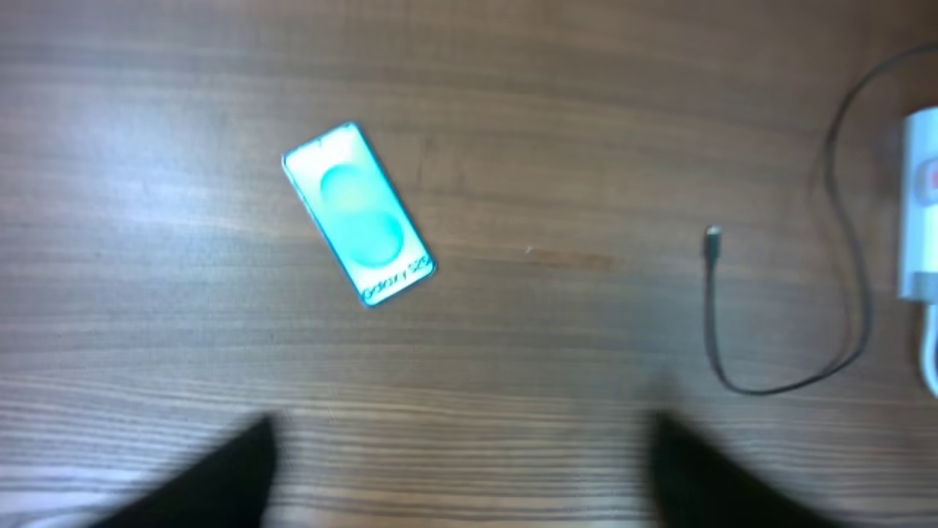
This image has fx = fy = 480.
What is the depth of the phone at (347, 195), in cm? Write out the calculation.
Physical size ≈ 14.5 cm
Edge pixels: (315, 138), (401, 290)
Size in the image = √((401 - 315)² + (290 - 138)²) = 175 px
Distance = focal length · physical size / size in the image = 480 · 14.5 / 175 = 39.8 cm
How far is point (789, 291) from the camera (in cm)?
48.5
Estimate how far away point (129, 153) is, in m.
0.38
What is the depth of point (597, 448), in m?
0.45
